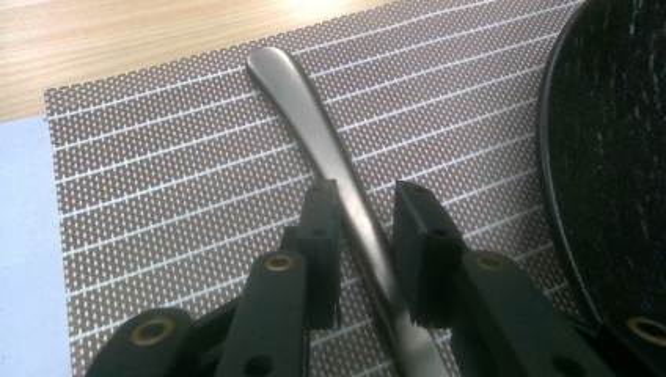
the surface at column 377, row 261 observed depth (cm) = 9
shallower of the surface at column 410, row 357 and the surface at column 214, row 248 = surface at column 410, row 357
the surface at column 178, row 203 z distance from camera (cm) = 11
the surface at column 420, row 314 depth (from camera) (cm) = 8
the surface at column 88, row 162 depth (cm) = 12
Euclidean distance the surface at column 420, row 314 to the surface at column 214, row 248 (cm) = 7
